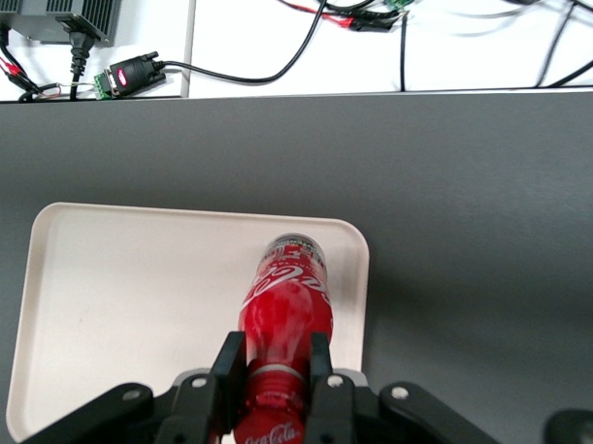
> Tell me which of the coke bottle @ (285, 312) and the tray @ (126, 312) is more distant from the lens.
tray
> How far into the scene is point (246, 87), counting from the camera, in centimetres? Just the number.
42.2
> How far back from the lens is point (399, 135), in centimetres? Just the number.
35.5
> Please tell me the depth of point (42, 90) as seen from the camera. Answer in centimetres. Just the number.
44.3
> Between the coke bottle @ (285, 312) and the tray @ (126, 312), how far is it, in centimetres? Just the number.
28.1
